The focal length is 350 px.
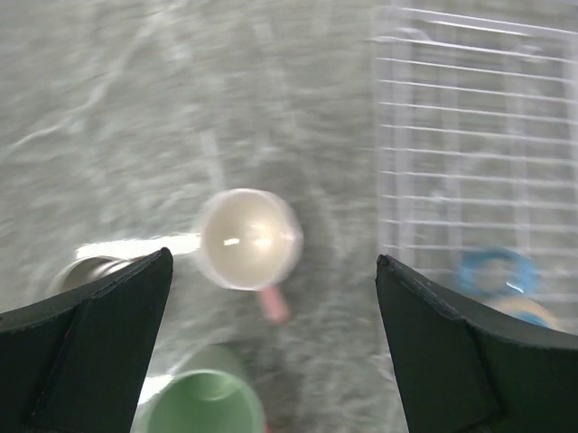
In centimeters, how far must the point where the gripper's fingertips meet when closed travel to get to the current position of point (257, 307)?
25.9

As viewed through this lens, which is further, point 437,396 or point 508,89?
point 508,89

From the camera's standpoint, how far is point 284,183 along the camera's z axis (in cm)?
41.2

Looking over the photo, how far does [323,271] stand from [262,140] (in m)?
0.168

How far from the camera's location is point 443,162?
1.450 ft

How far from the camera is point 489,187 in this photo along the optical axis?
448 mm

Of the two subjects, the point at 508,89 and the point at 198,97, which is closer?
the point at 198,97

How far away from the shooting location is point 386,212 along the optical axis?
0.425 meters

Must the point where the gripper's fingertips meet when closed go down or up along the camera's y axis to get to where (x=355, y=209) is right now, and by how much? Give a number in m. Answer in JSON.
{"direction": "up", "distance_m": 0.028}

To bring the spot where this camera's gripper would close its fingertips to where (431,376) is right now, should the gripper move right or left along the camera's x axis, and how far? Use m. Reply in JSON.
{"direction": "right", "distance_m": 0.044}

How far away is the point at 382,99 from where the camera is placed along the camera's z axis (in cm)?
44.0

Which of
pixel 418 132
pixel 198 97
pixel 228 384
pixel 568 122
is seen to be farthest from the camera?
pixel 568 122

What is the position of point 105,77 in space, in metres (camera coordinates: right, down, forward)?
(-0.207, -0.161, 0.397)

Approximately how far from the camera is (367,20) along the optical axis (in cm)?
44.8

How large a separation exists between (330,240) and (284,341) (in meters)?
0.125

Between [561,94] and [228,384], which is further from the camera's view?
[561,94]

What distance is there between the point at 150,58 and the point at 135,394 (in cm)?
39.4

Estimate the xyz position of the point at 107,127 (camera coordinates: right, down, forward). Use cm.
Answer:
(-20.1, -10.2, 39.1)

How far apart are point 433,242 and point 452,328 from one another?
0.375 metres

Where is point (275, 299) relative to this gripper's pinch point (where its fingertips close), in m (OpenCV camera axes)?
(-0.005, 0.051, 0.149)

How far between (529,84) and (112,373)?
0.575 meters

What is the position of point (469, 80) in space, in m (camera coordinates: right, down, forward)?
(0.238, -0.181, 0.460)

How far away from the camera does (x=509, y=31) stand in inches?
18.63

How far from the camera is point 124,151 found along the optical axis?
39.1 cm

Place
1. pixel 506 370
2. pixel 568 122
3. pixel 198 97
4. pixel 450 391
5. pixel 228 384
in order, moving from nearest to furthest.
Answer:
1. pixel 506 370
2. pixel 450 391
3. pixel 228 384
4. pixel 198 97
5. pixel 568 122

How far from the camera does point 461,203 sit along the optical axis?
1.443 feet

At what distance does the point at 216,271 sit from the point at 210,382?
16.7cm
